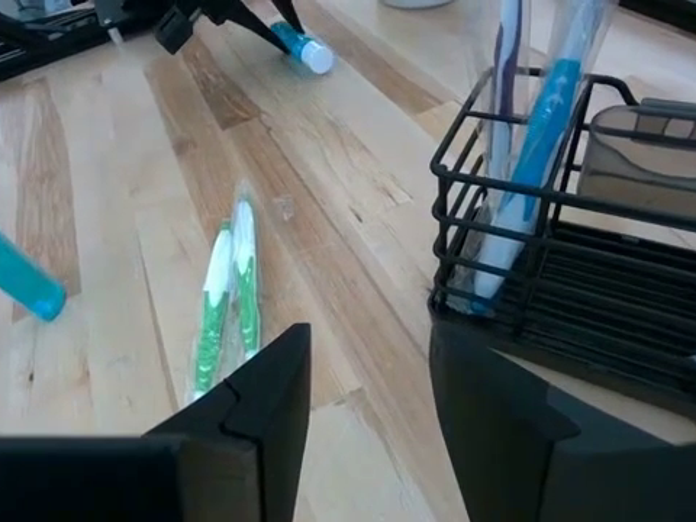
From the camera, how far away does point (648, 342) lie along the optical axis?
0.211 m

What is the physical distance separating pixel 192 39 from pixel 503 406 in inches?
22.29

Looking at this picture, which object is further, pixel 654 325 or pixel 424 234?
pixel 424 234

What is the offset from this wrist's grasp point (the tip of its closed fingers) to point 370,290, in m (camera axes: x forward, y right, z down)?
(0.155, 0.007, -0.002)

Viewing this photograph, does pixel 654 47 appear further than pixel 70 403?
Yes

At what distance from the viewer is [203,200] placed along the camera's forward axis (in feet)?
1.106

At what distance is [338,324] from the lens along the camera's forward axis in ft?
0.831

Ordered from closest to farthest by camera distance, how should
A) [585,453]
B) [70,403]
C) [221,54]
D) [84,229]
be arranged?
[585,453], [70,403], [84,229], [221,54]

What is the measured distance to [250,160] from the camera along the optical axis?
1.184ft

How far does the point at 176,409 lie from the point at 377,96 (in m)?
0.285

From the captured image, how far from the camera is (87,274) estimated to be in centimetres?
30.6

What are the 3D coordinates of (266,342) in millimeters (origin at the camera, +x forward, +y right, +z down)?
(252, -44, 44)

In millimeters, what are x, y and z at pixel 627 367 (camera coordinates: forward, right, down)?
(205, 119, 45)

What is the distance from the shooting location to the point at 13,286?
261 mm

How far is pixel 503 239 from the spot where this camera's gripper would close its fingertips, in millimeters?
106

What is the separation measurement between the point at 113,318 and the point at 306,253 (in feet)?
0.405

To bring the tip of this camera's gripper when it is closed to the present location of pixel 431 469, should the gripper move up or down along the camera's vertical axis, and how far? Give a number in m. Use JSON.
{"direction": "down", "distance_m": 0.069}

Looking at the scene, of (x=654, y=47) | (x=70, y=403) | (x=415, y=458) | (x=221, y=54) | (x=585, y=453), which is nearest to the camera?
(x=585, y=453)

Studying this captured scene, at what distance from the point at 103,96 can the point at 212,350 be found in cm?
35.9

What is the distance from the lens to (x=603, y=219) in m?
0.272

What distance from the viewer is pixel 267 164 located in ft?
1.160

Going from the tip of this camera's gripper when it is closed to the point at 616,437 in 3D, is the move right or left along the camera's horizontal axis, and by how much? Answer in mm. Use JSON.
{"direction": "right", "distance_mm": 28}

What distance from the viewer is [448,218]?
0.188 m

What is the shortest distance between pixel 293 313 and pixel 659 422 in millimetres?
175

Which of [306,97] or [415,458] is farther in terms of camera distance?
[306,97]

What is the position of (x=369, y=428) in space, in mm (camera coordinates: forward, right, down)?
(214, 9, 76)

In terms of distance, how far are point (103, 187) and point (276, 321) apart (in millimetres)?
210
